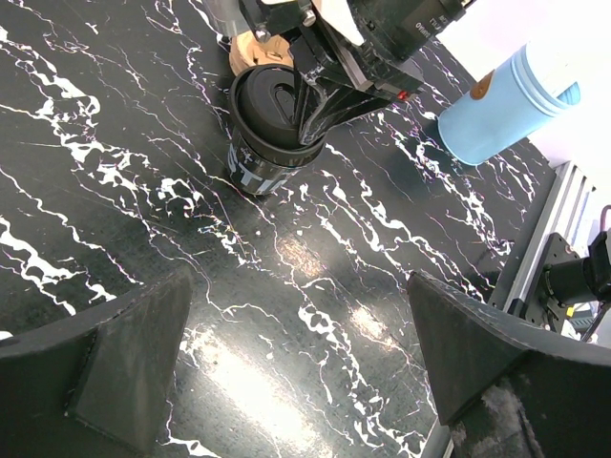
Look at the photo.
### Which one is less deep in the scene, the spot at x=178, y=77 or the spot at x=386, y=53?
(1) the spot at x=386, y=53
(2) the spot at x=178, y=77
1

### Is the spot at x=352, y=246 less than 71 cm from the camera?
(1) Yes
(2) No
1

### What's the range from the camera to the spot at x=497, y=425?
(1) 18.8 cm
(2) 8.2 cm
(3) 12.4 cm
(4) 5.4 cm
2

